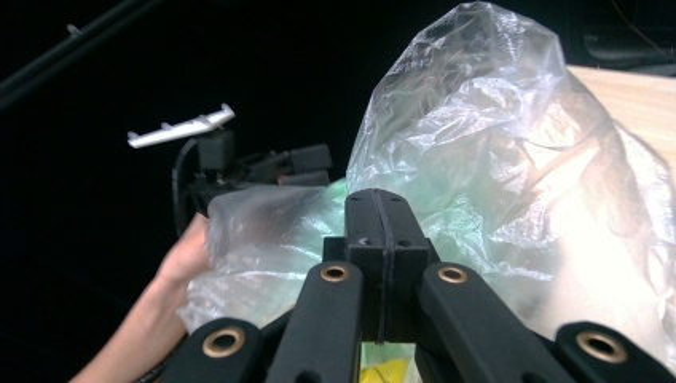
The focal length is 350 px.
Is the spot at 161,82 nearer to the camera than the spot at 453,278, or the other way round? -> the spot at 453,278
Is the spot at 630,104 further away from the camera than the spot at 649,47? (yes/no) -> no
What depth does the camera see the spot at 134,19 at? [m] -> 0.758 metres
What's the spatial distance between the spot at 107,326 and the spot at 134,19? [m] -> 0.935 metres
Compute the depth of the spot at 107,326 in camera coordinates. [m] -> 1.110 metres
